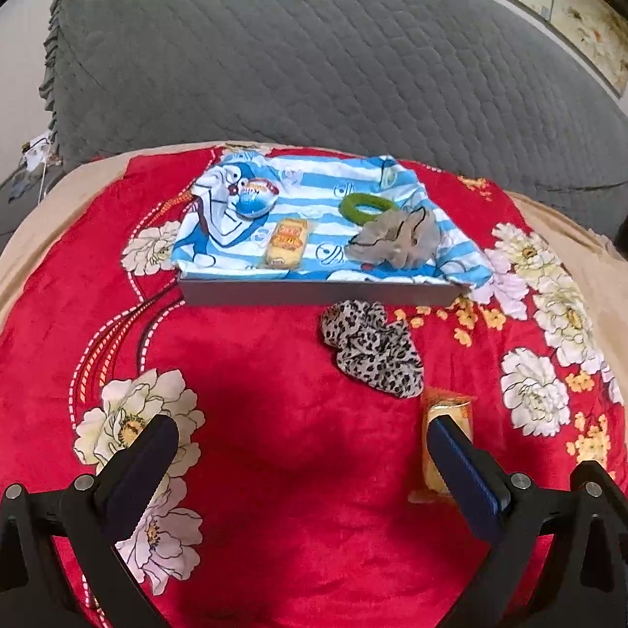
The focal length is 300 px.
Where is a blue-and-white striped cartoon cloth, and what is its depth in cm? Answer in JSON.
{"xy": [217, 243], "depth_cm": 33.2}
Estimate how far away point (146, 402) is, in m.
0.224
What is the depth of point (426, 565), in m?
0.162
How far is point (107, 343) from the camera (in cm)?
23.9
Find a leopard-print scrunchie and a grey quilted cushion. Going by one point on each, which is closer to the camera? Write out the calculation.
Leopard-print scrunchie: at (378, 354), depth ≈ 24.1 cm
Grey quilted cushion: at (477, 119), depth ≈ 51.3 cm
Depths: 24.1 < 51.3
Closer to the camera: leopard-print scrunchie
